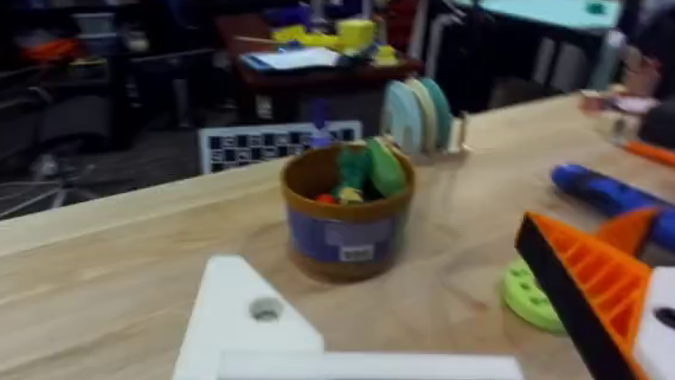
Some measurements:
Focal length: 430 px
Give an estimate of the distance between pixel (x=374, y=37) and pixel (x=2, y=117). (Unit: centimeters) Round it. 151 centimeters
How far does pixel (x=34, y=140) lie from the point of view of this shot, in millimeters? 1648 millimeters
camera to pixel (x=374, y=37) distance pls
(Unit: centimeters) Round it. 179 centimeters
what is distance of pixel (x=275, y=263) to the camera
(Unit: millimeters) 467 millimeters
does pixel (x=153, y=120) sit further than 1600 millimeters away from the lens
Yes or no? yes
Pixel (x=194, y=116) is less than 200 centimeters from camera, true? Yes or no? no
